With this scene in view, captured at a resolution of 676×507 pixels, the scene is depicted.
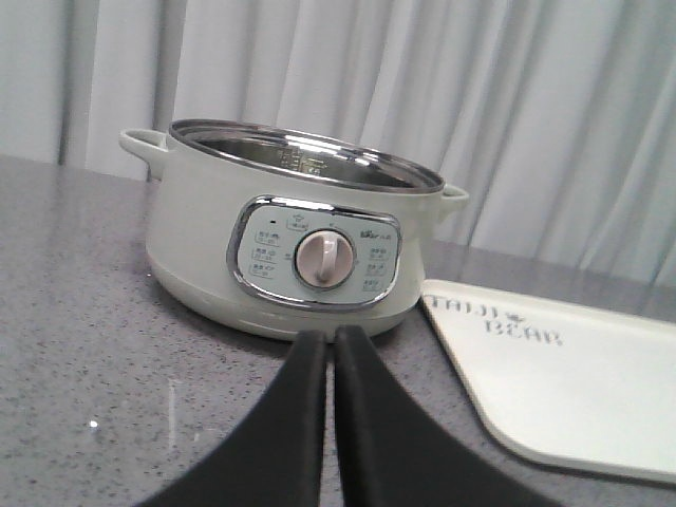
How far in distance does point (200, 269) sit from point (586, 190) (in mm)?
660

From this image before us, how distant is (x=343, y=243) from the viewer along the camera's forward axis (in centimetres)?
34.7

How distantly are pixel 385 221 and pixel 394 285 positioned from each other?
0.056 meters

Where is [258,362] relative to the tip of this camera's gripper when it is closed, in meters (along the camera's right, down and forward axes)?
(-0.048, 0.063, 0.249)

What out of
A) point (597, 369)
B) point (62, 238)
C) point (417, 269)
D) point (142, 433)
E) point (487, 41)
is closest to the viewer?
point (142, 433)

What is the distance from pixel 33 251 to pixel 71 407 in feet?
0.739

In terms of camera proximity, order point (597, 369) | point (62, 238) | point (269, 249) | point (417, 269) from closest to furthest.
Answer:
1. point (269, 249)
2. point (417, 269)
3. point (597, 369)
4. point (62, 238)

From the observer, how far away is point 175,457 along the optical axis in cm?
27.2

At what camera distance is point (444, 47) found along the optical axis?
0.739 meters

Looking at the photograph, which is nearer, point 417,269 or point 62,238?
point 417,269

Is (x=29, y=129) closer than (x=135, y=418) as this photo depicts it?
No

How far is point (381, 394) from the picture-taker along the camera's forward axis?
0.086 meters

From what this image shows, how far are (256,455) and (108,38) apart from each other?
2.475 ft

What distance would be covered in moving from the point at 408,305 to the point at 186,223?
185mm

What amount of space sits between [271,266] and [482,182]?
53.2 cm

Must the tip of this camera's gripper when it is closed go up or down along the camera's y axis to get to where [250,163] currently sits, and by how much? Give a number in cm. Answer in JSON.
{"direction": "up", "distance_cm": 7.5}

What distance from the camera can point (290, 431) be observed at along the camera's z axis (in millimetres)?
76

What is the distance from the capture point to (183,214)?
378mm

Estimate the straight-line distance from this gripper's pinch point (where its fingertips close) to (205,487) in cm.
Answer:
6.1

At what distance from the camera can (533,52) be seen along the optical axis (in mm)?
743

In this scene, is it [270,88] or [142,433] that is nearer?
[142,433]

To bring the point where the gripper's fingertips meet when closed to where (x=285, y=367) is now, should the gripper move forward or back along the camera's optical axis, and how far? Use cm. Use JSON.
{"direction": "back", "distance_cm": 2.4}

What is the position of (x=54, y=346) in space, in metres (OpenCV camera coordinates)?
(-0.174, 0.075, 0.339)

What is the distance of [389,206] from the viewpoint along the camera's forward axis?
36.5 cm

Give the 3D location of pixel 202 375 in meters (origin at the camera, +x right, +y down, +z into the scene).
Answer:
(-0.080, 0.094, 0.342)

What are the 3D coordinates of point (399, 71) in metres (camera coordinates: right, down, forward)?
(0.103, -0.222, 0.727)

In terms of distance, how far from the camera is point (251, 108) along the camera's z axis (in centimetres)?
76.2
